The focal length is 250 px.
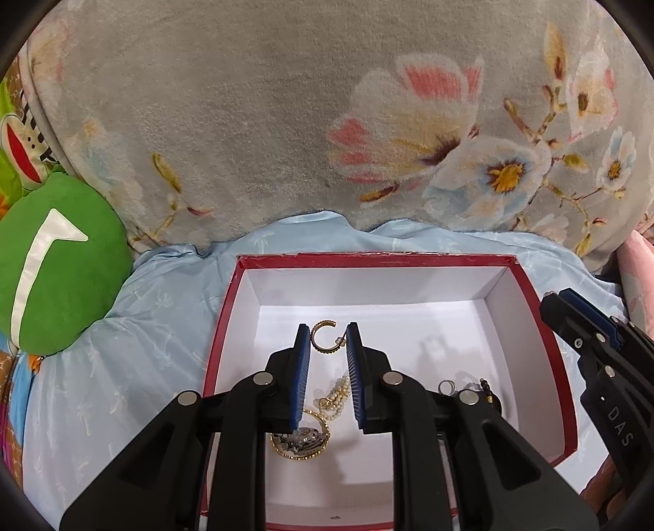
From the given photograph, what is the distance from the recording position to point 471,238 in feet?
1.115

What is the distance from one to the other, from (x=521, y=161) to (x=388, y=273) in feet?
0.857

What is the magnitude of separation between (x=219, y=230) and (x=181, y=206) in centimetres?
7.4

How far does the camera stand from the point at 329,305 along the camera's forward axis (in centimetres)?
31.0

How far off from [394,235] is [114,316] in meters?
0.472

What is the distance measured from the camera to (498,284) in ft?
0.907

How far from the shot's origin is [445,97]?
0.664 ft

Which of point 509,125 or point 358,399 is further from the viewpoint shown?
point 509,125

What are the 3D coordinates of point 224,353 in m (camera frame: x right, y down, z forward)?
(-0.090, 0.078, 0.198)

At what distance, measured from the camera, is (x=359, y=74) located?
0.626 ft

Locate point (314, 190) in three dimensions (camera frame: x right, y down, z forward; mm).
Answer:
(-17, -100, 325)

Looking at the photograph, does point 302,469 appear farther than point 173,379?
No

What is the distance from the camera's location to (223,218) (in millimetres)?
348

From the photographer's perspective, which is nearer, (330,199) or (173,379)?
(173,379)

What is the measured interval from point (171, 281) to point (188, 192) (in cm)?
13.1

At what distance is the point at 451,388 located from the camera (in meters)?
0.234

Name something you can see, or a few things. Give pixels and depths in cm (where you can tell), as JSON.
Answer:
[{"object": "pearl chain", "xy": [336, 394]}, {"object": "gold hoop earring", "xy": [323, 337]}, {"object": "pink pillow", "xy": [637, 270]}, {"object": "grey floral blanket", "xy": [327, 121], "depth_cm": 24.0}, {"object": "gold round pendant", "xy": [300, 438], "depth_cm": 19.7}, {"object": "green round cushion", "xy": [52, 264]}]

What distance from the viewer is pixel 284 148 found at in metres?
0.268
